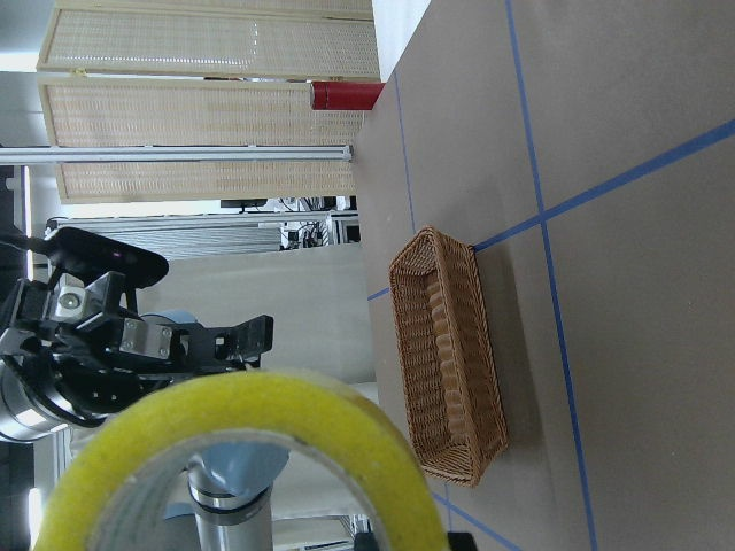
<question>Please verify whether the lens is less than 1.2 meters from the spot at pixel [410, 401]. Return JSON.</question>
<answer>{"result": true}</answer>
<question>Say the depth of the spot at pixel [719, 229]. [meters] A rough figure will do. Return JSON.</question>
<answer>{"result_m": 0.37}</answer>
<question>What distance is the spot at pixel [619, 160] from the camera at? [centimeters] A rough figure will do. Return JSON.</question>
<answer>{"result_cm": 46}</answer>
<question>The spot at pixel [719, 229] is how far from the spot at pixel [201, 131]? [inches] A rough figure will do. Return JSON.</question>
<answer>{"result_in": 65}</answer>
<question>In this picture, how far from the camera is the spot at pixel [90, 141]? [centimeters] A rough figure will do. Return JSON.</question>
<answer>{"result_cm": 167}</answer>
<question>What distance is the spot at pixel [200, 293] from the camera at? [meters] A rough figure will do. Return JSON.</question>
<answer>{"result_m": 1.81}</answer>
